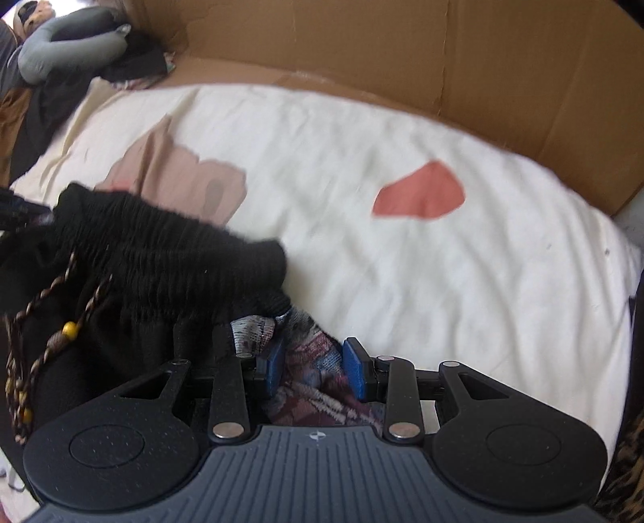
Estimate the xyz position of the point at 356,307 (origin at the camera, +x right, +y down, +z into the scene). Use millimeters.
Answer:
(23, 20, 183)

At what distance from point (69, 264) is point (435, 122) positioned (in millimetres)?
356

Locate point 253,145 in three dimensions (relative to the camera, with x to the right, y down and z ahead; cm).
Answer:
(-6.0, -11.9, 25.9)

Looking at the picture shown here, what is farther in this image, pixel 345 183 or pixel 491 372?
pixel 345 183

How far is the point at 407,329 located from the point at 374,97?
27.6 centimetres

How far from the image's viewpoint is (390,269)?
0.634 ft

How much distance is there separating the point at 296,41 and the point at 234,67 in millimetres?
139

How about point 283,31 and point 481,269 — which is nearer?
point 481,269

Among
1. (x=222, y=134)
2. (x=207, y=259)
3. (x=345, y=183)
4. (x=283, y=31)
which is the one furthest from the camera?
(x=283, y=31)

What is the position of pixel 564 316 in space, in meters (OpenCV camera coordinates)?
(0.172, 0.029, 0.158)

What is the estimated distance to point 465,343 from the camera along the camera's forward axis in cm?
16.5

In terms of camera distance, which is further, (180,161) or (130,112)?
(130,112)

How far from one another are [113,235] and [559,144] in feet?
1.298

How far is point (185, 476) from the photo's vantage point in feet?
0.139

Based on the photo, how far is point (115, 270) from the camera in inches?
6.97

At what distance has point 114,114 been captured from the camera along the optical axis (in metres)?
0.330

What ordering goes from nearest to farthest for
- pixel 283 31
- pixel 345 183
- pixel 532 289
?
pixel 532 289, pixel 345 183, pixel 283 31

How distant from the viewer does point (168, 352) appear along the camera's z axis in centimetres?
14.4

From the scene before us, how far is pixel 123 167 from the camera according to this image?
260 millimetres

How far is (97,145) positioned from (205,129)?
180 mm

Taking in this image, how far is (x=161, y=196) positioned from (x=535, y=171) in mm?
337

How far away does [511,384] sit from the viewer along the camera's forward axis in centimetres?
14.8

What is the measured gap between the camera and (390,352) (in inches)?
6.64
